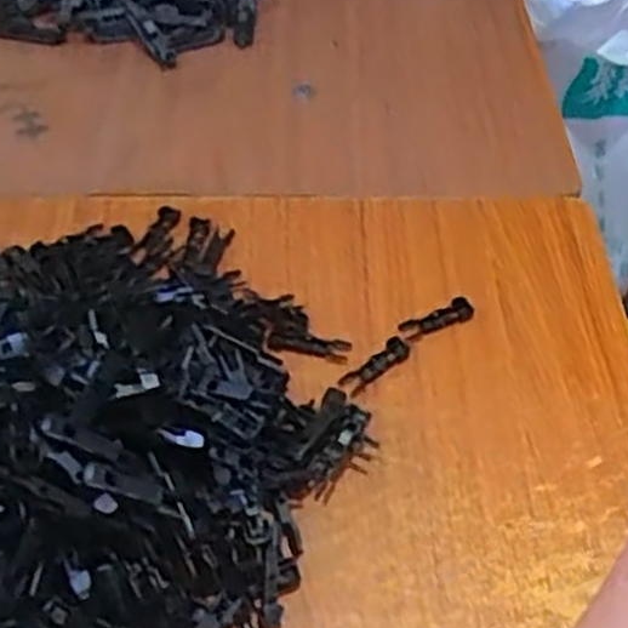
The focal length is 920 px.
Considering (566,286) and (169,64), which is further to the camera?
(169,64)

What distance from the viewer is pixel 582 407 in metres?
0.59

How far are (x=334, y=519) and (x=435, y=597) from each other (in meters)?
0.08

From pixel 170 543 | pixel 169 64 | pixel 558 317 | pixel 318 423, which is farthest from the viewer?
pixel 169 64

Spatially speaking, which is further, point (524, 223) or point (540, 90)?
point (540, 90)

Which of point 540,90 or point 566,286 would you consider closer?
point 566,286

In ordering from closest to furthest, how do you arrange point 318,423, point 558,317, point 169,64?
point 318,423
point 558,317
point 169,64

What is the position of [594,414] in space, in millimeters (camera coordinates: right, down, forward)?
(185, 66, 588)

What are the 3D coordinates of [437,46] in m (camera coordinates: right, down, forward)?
(0.124, -0.266, 0.912)

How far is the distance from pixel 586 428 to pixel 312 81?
416 mm

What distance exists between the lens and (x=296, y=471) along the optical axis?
1.756 feet

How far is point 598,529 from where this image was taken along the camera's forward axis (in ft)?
1.74

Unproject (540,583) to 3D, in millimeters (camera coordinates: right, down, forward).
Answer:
(128, 153, 509)

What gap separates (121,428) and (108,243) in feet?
0.69

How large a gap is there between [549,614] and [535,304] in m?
0.23

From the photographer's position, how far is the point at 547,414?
58.8 cm

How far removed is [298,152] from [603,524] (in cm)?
41.0

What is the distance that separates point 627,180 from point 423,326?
0.72 metres

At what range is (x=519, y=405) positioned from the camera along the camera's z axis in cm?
59.1

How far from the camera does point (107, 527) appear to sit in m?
0.48

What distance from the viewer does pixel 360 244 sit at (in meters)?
0.68

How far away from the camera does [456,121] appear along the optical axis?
836 mm

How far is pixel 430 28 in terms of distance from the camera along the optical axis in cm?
92.9
